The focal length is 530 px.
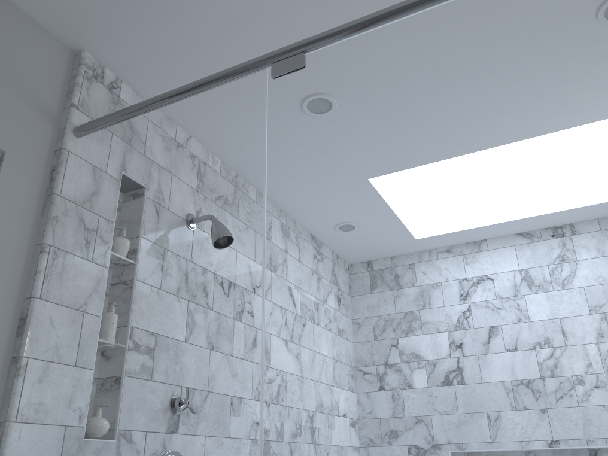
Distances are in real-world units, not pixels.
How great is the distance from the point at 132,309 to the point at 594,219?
15.4 feet

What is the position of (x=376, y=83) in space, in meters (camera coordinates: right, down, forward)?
(0.75, -1.49, 5.48)

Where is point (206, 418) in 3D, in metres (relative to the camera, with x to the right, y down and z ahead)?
(-0.79, 1.54, 4.29)

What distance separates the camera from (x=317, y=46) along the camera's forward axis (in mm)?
1369

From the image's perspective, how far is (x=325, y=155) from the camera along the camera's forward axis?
5746mm

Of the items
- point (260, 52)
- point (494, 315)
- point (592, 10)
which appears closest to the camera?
point (260, 52)

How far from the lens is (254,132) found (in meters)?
5.83

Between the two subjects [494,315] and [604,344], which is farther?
[494,315]

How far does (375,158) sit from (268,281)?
1.72 metres

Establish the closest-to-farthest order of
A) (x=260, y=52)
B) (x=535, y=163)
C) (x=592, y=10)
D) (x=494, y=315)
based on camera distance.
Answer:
(x=260, y=52) → (x=592, y=10) → (x=494, y=315) → (x=535, y=163)

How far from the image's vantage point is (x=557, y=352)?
16.2ft

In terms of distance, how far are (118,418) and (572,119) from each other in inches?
189

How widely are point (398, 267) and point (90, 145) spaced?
3646mm

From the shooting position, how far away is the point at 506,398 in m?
4.86

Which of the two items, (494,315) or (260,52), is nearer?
(260,52)

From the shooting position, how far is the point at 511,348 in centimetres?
512

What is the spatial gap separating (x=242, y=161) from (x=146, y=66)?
4.01m

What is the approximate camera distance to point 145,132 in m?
5.80

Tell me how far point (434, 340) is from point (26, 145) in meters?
4.67

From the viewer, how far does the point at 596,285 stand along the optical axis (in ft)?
16.9

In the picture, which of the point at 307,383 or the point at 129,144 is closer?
the point at 307,383

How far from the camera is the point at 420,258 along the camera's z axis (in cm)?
609

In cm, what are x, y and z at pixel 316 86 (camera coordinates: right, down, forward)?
(14, -150, 563)
